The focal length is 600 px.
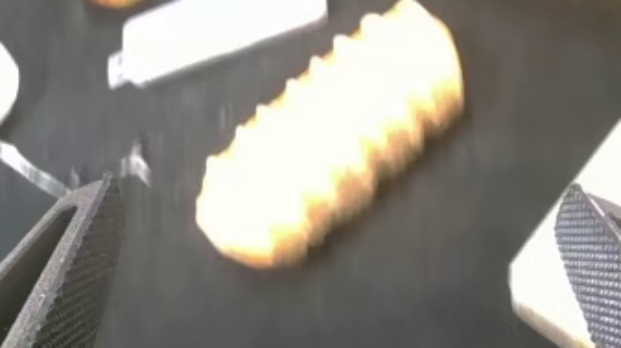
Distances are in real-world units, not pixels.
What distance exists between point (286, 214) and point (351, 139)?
4.5 centimetres

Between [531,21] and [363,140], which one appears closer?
[363,140]

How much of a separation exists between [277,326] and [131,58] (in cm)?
19.7

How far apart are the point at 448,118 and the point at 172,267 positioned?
162 mm

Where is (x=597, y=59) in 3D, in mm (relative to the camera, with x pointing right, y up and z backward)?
(131, 52, -282)

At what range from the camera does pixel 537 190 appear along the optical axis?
27.0 cm

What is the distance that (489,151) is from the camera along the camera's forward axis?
284mm

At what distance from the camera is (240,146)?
0.977ft

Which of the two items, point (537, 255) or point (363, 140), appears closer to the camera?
point (537, 255)

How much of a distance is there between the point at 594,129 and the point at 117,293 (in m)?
0.254

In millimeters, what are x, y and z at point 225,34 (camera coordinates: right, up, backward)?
(-50, 81, -358)

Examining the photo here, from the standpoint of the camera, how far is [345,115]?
0.917ft

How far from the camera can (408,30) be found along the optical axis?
0.938 ft

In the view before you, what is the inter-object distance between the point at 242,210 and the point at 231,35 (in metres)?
0.123

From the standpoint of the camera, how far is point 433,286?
269 millimetres

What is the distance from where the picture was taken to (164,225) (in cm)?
32.9

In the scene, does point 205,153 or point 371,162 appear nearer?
point 371,162

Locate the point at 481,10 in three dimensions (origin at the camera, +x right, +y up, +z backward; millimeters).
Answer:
(86, 82, -311)

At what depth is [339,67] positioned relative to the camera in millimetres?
290

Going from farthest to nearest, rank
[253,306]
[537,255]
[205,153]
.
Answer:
1. [205,153]
2. [253,306]
3. [537,255]

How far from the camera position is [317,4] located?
1.126ft

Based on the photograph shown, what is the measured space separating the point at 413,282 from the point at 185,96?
17.5 centimetres

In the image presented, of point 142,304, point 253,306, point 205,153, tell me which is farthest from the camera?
point 205,153
